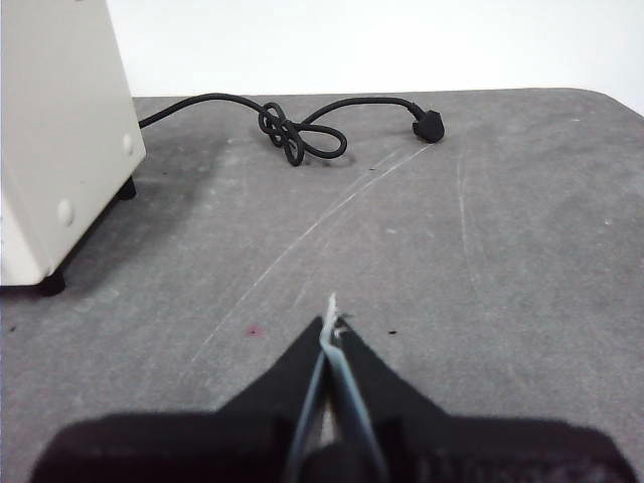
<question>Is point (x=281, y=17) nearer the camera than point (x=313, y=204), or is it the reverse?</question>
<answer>point (x=313, y=204)</answer>
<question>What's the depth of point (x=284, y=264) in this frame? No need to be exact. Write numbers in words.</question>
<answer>thirty-five centimetres</answer>
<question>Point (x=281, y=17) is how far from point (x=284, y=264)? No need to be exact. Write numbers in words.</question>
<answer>forty-six centimetres</answer>
